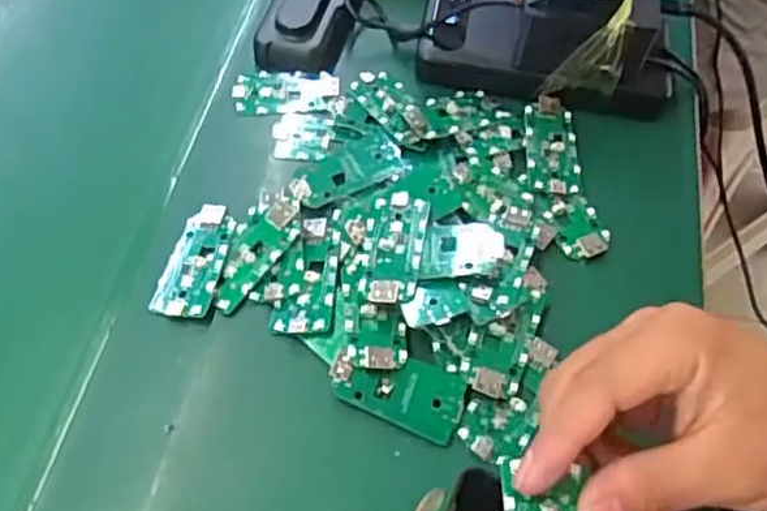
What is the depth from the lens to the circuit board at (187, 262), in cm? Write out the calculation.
Edge pixels: (217, 205), (175, 319)
Real size across the view ≈ 6.3 cm
Size in the image = √((217 - 175)² + (319 - 205)²) = 121 px
Focal length ≈ 770 px
Distance = focal length × real size / size in the image = 770 × 6.3 / 121 = 40.1 cm
